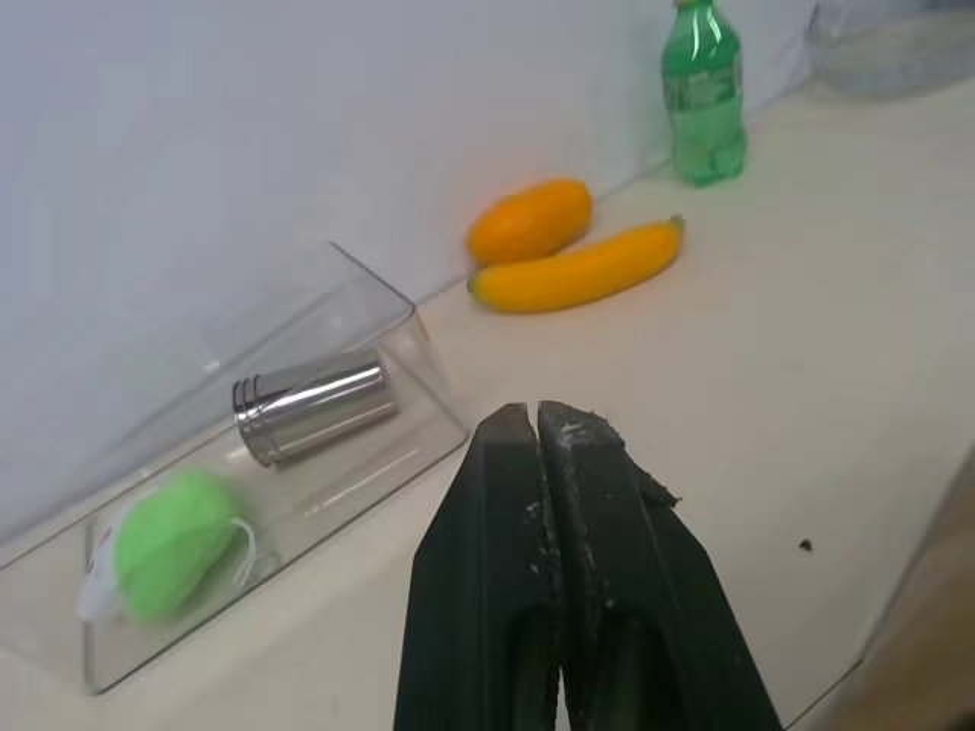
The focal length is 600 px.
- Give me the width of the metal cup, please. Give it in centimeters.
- 5.0 cm
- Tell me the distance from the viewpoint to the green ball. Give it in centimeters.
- 30.9 cm
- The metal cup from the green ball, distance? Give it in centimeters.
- 10.5 cm
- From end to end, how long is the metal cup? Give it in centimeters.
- 9.6 cm
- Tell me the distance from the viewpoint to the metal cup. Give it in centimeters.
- 37.1 cm
